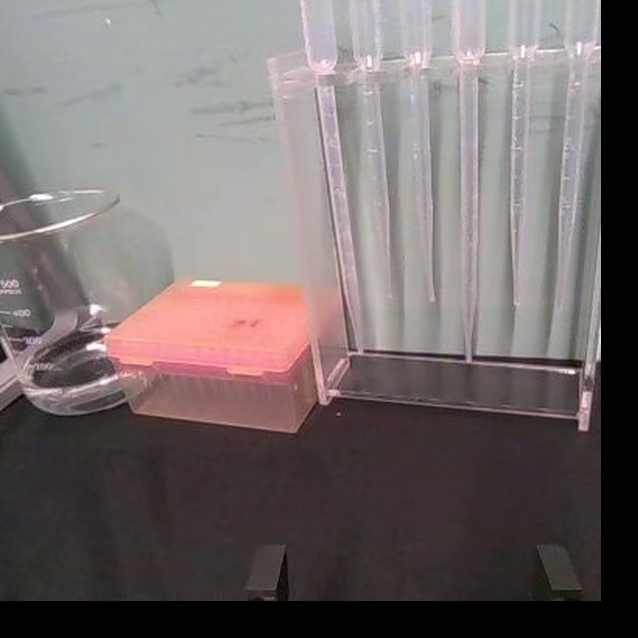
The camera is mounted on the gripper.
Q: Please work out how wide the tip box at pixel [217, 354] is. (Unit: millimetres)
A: The tip box at pixel [217, 354] measures 118 millimetres across.
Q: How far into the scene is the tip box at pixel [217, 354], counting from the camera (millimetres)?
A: The estimated depth of the tip box at pixel [217, 354] from the camera is 334 millimetres.
